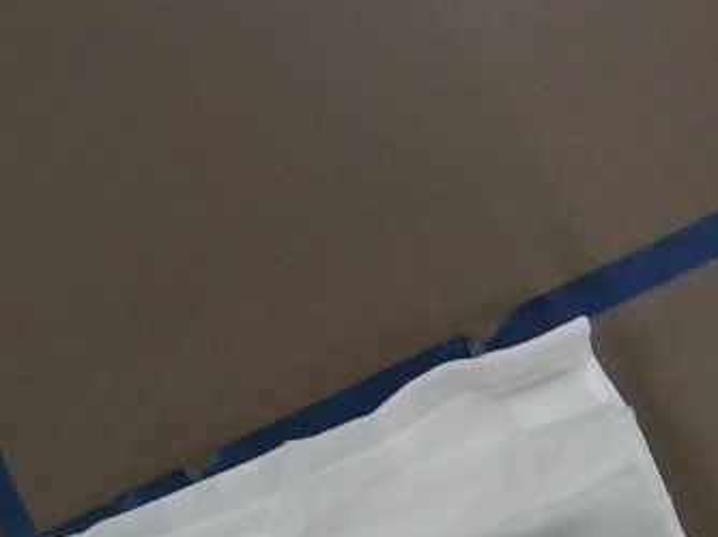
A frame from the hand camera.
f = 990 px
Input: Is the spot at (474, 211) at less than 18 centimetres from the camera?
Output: no
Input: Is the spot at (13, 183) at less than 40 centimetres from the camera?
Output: yes
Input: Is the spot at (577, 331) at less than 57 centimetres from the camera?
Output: yes
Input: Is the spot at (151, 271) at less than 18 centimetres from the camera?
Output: no
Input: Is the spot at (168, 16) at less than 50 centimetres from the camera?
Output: yes
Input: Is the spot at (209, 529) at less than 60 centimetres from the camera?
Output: yes
